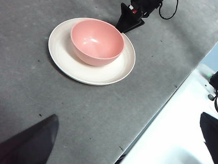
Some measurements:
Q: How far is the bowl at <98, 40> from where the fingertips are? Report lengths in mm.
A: Estimated at 386 mm.
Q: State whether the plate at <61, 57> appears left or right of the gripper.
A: left
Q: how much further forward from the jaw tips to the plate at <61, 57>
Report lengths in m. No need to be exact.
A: Around 0.30 m forward.
